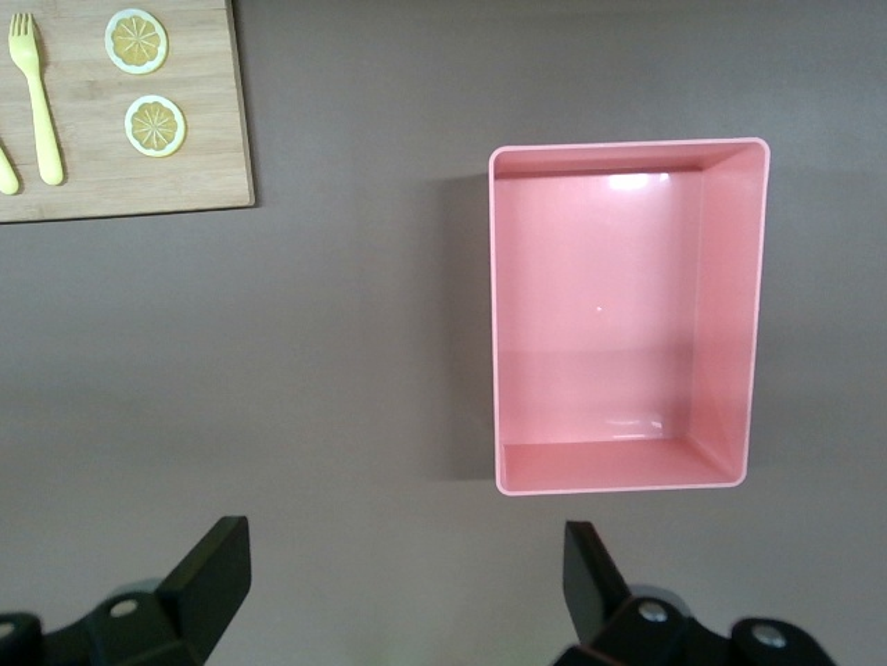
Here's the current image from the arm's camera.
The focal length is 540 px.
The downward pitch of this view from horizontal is 80 deg.
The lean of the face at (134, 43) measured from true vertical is 90 deg.
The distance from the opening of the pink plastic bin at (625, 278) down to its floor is 9.3 cm.
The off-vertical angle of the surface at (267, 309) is 90 deg.
